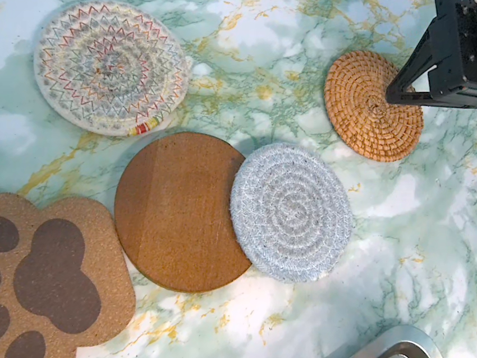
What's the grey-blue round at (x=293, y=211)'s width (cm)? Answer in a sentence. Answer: To fit around the grey-blue round at (x=293, y=211), the fingers should spread 10.3 cm.
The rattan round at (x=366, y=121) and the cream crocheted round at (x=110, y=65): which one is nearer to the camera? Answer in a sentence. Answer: When the rattan round at (x=366, y=121) and the cream crocheted round at (x=110, y=65) are compared by distance to the camera, the closer is the cream crocheted round.
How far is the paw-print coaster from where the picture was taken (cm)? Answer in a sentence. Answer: From the viewpoint of this photo, the paw-print coaster is 22.5 cm away.
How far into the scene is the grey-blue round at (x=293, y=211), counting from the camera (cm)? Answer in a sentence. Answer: The camera is separated from the grey-blue round at (x=293, y=211) by 29.1 cm.
